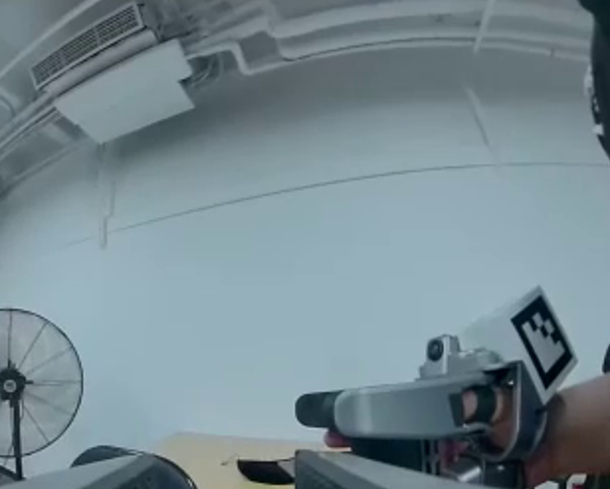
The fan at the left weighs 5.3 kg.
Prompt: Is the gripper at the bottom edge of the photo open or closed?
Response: It looks open, with a gap between its two grey fingers.

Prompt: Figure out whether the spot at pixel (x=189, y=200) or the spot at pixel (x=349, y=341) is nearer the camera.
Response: spot at pixel (x=349, y=341)

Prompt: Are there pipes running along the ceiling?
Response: Yes, there are pipes running along the ceiling.

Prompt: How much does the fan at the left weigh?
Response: 5.3 kg

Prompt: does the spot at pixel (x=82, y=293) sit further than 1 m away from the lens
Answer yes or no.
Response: yes

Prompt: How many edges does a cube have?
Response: Twelve edges

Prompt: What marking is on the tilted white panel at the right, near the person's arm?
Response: It has a square, blocky black-and-white marker printed on it.

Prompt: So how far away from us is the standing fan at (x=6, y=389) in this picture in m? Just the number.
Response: 0.87

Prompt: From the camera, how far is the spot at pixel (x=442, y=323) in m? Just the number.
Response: 1.56

